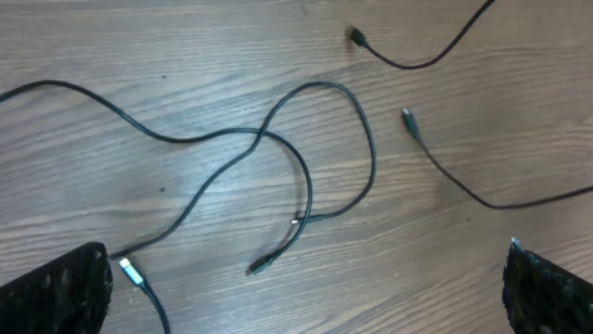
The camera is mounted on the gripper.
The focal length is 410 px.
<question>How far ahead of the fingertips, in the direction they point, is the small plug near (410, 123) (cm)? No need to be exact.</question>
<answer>40</answer>
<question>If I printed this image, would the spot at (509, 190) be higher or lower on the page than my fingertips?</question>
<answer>higher</answer>
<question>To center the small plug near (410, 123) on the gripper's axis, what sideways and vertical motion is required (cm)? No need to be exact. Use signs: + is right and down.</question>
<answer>(+12, +16)</answer>
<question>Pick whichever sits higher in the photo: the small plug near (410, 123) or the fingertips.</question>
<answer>the small plug near (410, 123)</answer>
